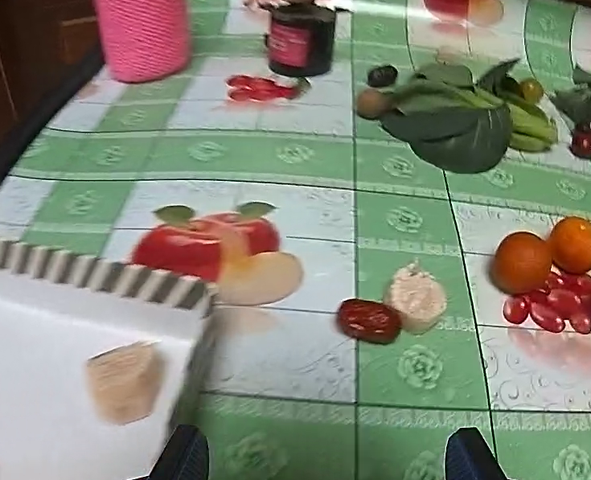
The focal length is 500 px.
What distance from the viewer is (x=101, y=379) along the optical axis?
0.572 ft

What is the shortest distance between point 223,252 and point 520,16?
0.45 metres

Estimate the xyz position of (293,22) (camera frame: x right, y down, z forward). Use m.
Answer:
(-0.004, -0.181, 0.384)

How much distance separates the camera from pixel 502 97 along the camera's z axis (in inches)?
14.16

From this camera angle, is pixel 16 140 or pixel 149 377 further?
pixel 16 140

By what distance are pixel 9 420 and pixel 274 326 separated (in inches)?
4.97

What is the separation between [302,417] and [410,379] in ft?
0.17

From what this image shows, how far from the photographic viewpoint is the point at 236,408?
0.19 metres

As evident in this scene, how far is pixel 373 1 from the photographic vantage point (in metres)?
0.50

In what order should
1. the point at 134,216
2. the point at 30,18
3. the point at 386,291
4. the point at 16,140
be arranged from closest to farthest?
the point at 386,291 < the point at 134,216 < the point at 16,140 < the point at 30,18

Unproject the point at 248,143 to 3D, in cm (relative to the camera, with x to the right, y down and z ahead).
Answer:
(-3.2, -6.6, 33.2)

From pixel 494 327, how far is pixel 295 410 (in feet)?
0.35

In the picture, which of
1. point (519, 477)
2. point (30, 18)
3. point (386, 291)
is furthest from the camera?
point (30, 18)

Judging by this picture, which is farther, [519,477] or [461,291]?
[461,291]

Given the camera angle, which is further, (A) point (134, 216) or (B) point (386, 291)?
(A) point (134, 216)

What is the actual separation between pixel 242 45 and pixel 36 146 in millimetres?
233

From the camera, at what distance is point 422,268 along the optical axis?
0.823 ft

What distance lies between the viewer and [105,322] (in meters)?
0.21

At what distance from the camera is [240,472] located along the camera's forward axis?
17.1 cm

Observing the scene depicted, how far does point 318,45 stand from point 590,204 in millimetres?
249

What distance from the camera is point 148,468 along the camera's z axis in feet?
0.54

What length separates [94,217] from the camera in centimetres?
27.8

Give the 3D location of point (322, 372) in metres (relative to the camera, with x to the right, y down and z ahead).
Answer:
(0.011, 0.056, 0.205)
